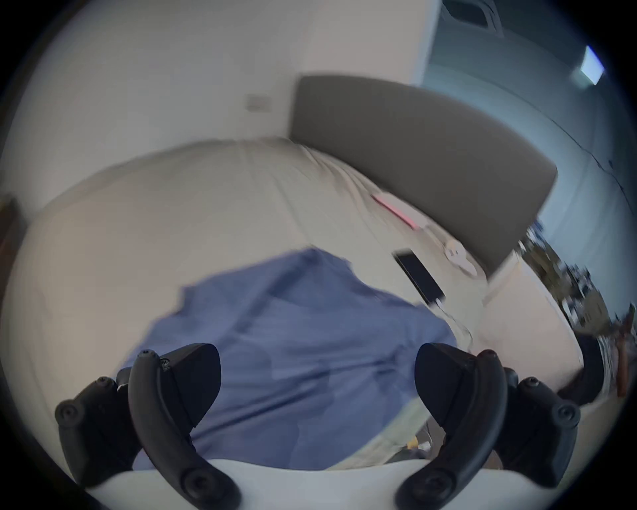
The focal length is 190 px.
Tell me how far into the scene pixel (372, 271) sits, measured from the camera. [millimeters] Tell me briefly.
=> The distance from the camera to pixel (372, 271) is 405 mm.
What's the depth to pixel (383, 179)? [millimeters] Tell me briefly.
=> In camera coordinates, pixel (383, 179) has a depth of 786 mm.
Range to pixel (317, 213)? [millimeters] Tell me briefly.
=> From the lens, pixel (317, 213) is about 518 mm away.
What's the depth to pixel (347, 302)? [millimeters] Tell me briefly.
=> The camera is separated from pixel (347, 302) by 331 mm.
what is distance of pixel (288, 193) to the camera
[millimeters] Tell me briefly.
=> Along the camera's viewing axis, pixel (288, 193) is 566 mm out.
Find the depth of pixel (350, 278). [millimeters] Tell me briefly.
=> Measured from the camera, pixel (350, 278) is 375 mm away.
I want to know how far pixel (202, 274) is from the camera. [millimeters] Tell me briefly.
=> Pixel (202, 274) lies at roughly 300 mm from the camera.
